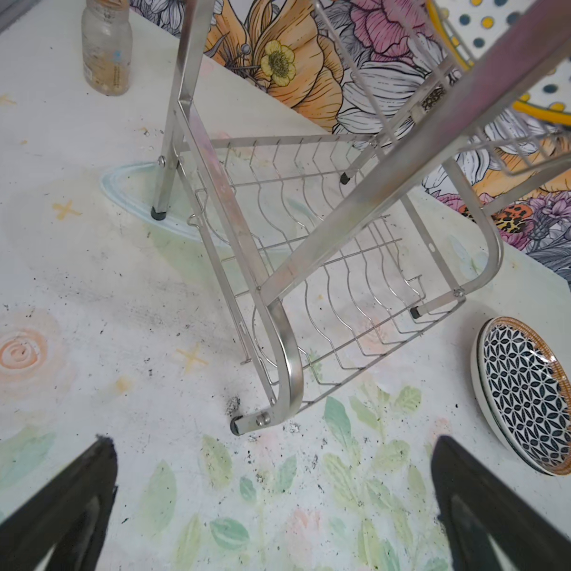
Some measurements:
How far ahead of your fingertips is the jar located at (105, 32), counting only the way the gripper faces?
35.1 cm
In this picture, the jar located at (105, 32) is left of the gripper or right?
left
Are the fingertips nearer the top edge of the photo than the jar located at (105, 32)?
no
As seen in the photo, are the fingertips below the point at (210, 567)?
no
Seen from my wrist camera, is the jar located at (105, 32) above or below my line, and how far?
up: 15.1 cm
